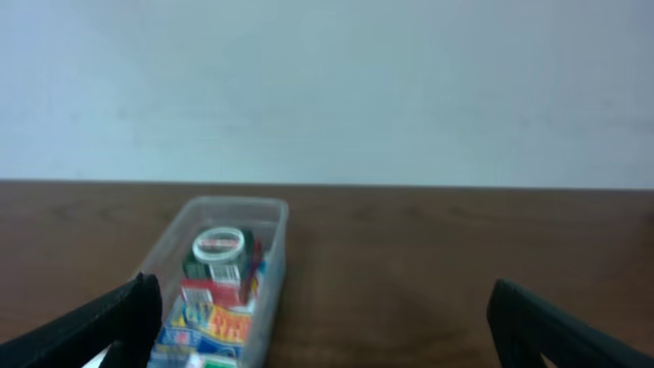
Input: From where the camera stands, is the spot at pixel (461,249) or the spot at pixel (26,151) closer? Answer in a sentence.
Output: For the spot at pixel (461,249) versus the spot at pixel (26,151), closer to the camera is the spot at pixel (461,249).
Input: In three-dimensional space, how far apart are the spot at pixel (26,151) and the spot at pixel (582,215) (cm)? Answer in a sentence.
Output: The estimated distance from the spot at pixel (582,215) to the spot at pixel (26,151) is 103.4 cm.
Input: The spot at pixel (71,100): less than 33 cm from camera?
Output: no
Input: Now find how far the spot at pixel (461,249) is from the spot at pixel (43,69). In cm, please. Answer in a sentence.
Output: The direct distance between the spot at pixel (43,69) and the spot at pixel (461,249) works out to 74.3 cm.
Input: Tell me which of the spot at pixel (582,215) and the spot at pixel (145,314) is more distant from the lens. Answer in a sentence.
Output: Of the two, the spot at pixel (582,215) and the spot at pixel (145,314), the farther is the spot at pixel (582,215).
Input: What is the distance between the camera and the spot at pixel (43,69) (cm)? Answer in a sentence.
Output: Along the camera's viewing axis, the spot at pixel (43,69) is 55.9 cm out.
Input: Does the spot at pixel (400,214) fall at a range of less than 76 cm from the camera?
Output: yes
